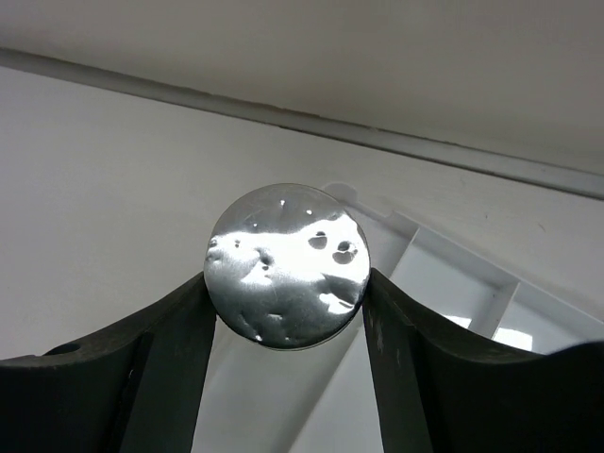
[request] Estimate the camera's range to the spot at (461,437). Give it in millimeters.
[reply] The camera is 64 millimeters from the spot at (461,437).
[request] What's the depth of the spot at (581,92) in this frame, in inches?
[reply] Maybe 10 inches.
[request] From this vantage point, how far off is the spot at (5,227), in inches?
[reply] Maybe 13 inches.
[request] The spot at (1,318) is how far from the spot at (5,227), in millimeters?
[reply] roughly 84 millimeters
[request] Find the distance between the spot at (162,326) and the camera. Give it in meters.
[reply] That's 0.09 meters.
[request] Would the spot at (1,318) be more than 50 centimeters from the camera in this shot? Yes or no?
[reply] No
